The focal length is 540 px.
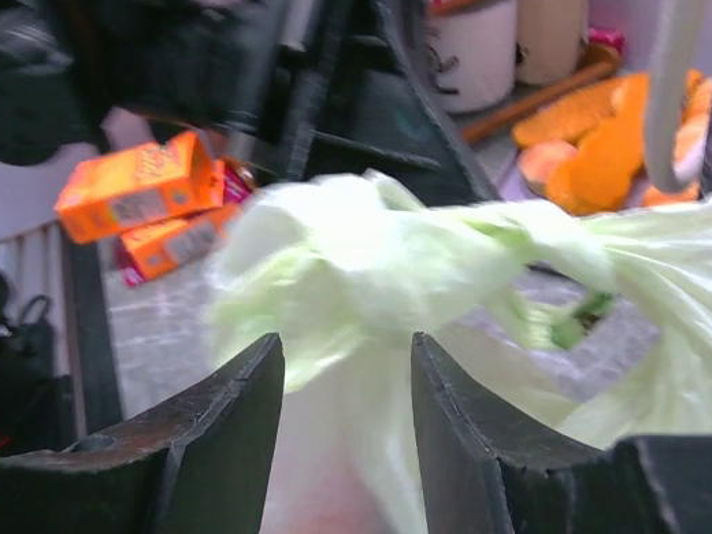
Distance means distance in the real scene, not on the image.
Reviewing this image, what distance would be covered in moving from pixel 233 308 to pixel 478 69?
56.1cm

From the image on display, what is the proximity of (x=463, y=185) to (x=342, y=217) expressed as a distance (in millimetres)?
59

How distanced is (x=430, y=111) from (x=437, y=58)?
480mm

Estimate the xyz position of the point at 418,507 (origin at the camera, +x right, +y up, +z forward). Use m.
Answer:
(0.021, -0.081, 0.179)

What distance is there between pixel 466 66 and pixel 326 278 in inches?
21.70

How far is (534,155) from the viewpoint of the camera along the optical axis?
532 mm

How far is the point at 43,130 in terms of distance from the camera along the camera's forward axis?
249 millimetres

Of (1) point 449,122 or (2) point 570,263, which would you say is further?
(1) point 449,122

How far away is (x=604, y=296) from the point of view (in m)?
0.158

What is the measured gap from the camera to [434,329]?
150mm

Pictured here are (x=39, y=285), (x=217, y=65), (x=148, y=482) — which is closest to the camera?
(x=148, y=482)

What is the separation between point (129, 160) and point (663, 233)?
55.1cm

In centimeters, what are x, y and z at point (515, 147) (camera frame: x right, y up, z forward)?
(18.1, 13.6, 61.0)

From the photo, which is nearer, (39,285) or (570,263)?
(570,263)

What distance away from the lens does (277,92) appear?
0.670 feet

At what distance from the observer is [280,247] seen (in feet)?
0.509

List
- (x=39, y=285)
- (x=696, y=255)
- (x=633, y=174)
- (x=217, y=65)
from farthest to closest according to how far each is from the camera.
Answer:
(x=39, y=285) → (x=633, y=174) → (x=217, y=65) → (x=696, y=255)

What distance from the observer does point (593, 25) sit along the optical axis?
0.729 metres

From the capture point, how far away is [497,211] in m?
0.146

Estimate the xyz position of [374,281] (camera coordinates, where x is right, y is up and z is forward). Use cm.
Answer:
(0.5, -0.4, 14.1)

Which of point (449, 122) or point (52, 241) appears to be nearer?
point (449, 122)

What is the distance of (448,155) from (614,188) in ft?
1.119

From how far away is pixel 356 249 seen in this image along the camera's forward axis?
143mm
